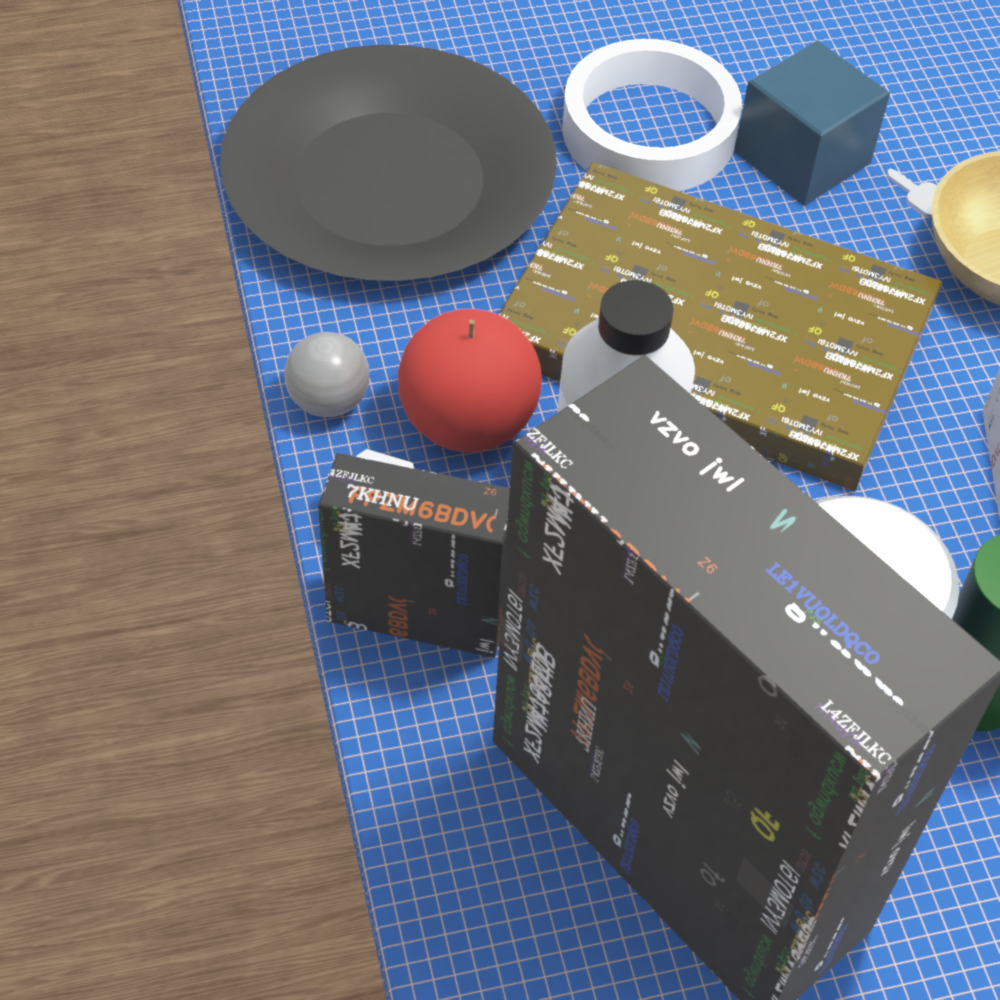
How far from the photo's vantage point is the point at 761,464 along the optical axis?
591 millimetres

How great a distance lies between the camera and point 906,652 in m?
0.55

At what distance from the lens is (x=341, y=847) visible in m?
1.74

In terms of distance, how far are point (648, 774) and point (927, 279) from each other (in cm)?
35.8

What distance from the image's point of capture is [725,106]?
96.0 cm

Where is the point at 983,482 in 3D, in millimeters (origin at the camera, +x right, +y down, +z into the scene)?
(227, -8, 851)

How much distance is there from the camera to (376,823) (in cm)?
73.8

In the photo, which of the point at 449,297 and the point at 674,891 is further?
the point at 449,297

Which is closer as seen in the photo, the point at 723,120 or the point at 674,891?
the point at 674,891

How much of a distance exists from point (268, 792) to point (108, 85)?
1.04 m

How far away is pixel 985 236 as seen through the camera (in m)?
0.94

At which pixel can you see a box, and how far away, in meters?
(722, 682), 0.568 meters

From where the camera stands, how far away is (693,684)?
1.918 feet

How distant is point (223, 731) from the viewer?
1806 millimetres

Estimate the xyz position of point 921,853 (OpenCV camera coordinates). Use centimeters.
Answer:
(17.2, 14.4, 73.9)

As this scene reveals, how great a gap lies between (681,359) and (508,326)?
0.10 meters

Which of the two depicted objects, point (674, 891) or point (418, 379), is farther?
point (418, 379)

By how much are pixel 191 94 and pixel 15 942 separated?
3.775 feet
